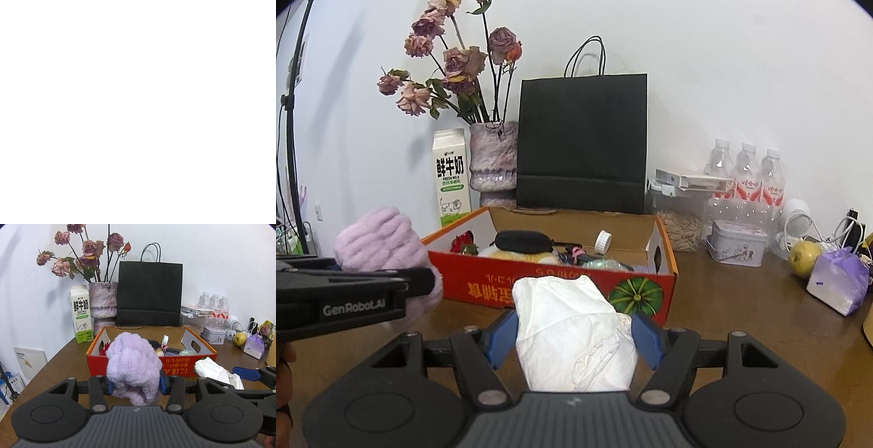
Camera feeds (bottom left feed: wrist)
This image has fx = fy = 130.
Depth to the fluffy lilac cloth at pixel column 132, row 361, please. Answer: About 4.2 in from the camera.
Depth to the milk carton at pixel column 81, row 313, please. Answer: About 18.1 in from the camera.
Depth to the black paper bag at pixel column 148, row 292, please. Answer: About 18.7 in from the camera.
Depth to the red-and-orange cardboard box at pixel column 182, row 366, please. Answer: About 11.5 in from the camera.
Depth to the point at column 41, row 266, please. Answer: About 19.9 in from the camera.
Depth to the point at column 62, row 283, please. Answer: About 21.9 in from the camera.
